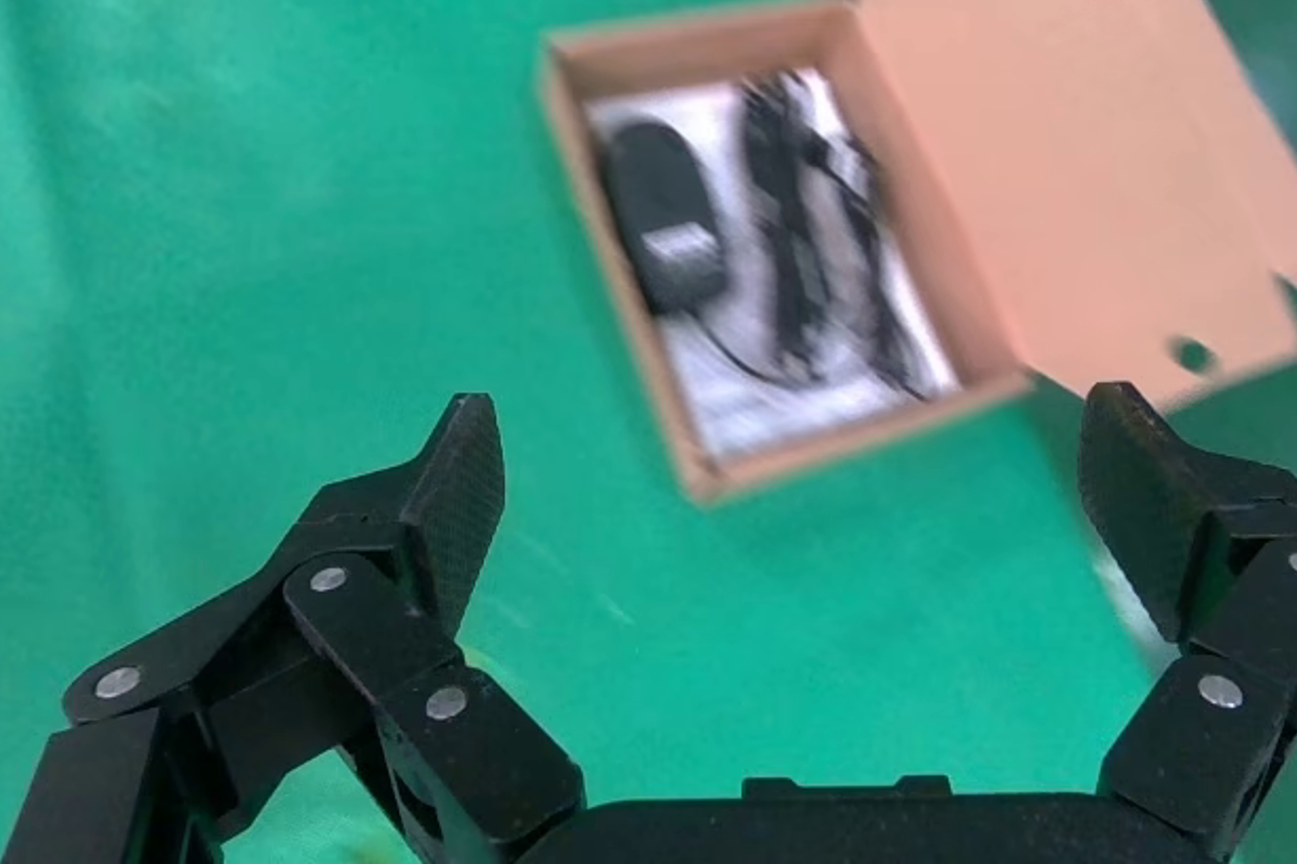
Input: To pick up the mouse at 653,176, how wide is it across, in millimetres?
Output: The mouse at 653,176: about 52 millimetres.
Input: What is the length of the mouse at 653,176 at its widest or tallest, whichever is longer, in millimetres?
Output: It's about 105 millimetres long.
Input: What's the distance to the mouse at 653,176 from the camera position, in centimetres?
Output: Depth: 47.9 centimetres.
